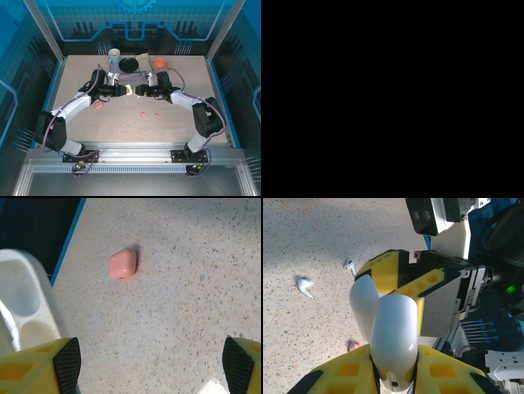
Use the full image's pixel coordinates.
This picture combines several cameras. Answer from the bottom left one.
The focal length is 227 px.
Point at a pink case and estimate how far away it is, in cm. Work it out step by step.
Pixel: (123, 264)
Endpoints: (123, 250), (123, 278)
Size in the image = 278 - 250 = 28 px
Actual size ≈ 4.3 cm
Depth = focal length × actual size / size in the image = 227 × 4.3 / 28 = 34.9 cm
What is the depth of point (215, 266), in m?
0.24
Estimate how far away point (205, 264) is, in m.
0.25
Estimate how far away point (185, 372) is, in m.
0.24
